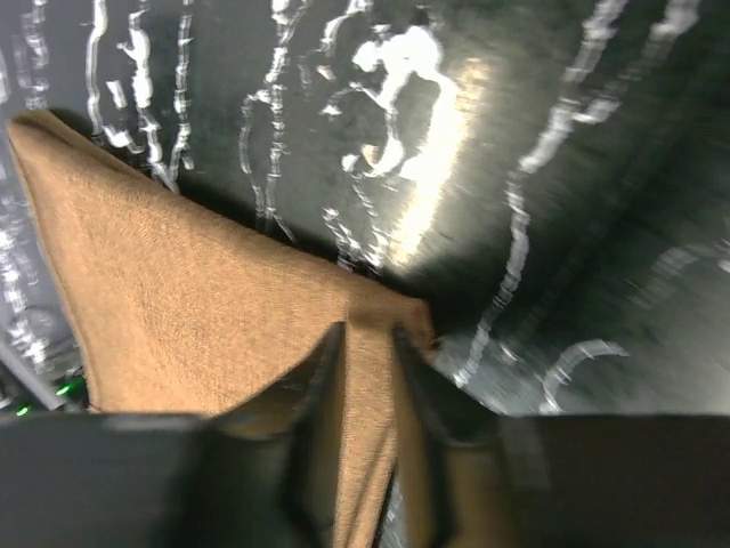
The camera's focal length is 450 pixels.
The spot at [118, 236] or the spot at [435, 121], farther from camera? the spot at [118, 236]
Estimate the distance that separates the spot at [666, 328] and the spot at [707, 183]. about 3.6 centimetres
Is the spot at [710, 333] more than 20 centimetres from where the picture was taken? nope
